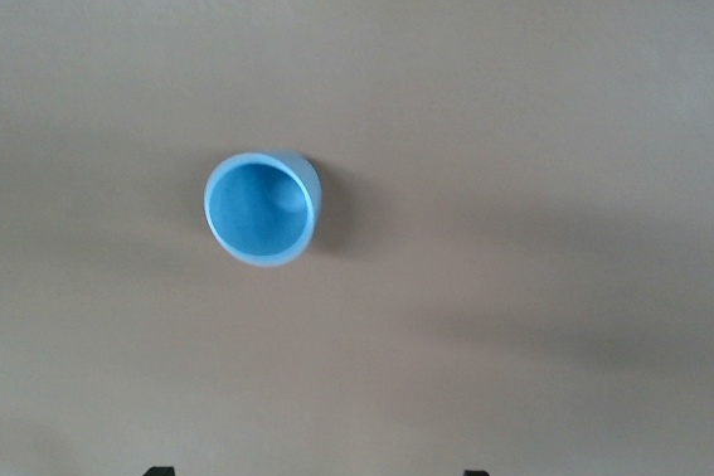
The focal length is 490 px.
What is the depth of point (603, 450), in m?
0.529
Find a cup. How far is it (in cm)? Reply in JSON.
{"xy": [261, 207], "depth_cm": 43.0}
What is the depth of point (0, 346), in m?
0.543
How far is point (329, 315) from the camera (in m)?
0.490
